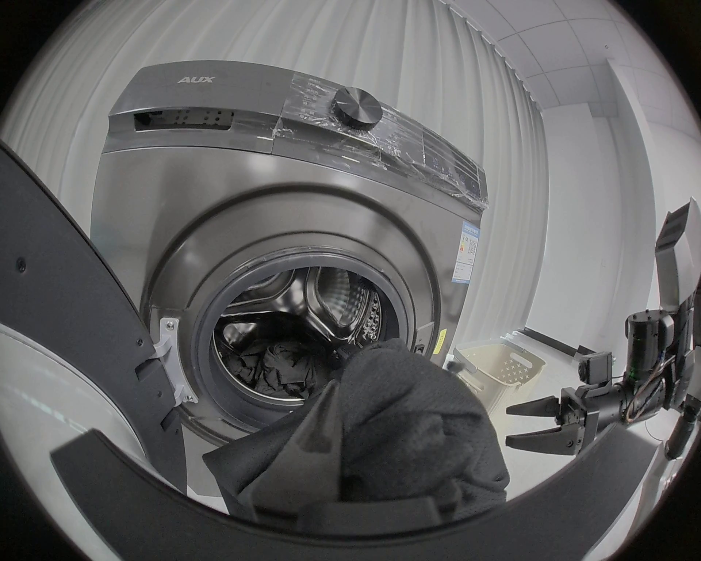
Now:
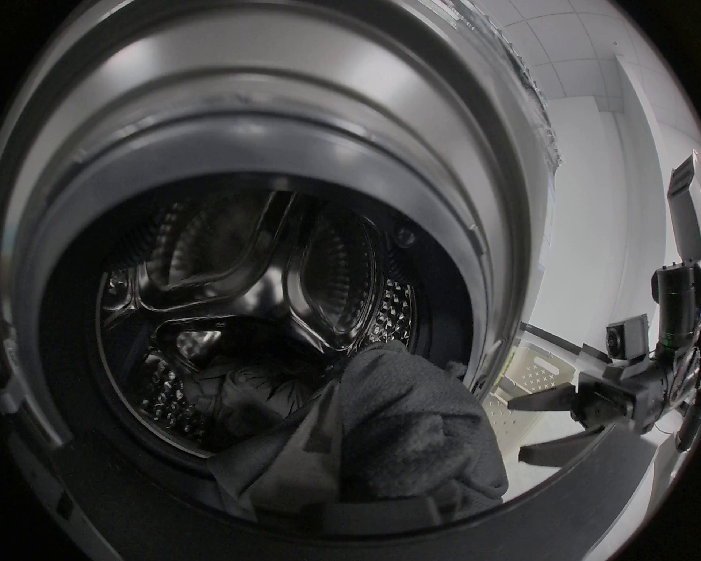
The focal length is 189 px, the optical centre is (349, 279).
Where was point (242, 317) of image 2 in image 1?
[275, 312]
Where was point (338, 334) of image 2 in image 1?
[340, 326]
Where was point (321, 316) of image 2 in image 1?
[329, 314]
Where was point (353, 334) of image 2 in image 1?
[352, 328]
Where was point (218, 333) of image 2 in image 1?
[256, 324]
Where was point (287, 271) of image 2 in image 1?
[306, 283]
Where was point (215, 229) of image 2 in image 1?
hidden
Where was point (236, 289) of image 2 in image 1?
[271, 294]
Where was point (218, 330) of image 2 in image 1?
[255, 322]
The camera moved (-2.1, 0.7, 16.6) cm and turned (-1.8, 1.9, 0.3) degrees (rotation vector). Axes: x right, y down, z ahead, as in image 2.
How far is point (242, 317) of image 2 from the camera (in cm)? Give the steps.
Same point in image 1: (275, 312)
Lens distortion: too large to triangulate
Estimated depth ≈ 31.2 cm
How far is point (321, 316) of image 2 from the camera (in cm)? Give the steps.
Same point in image 1: (329, 314)
Lens distortion: small
With the camera's turn undone = (329, 314) rotated by (1.8, -1.9, -0.3) degrees = (323, 308)
Parallax in y = 308 - 316 = -8 px, too small to triangulate
Estimated depth ≈ 41.5 cm
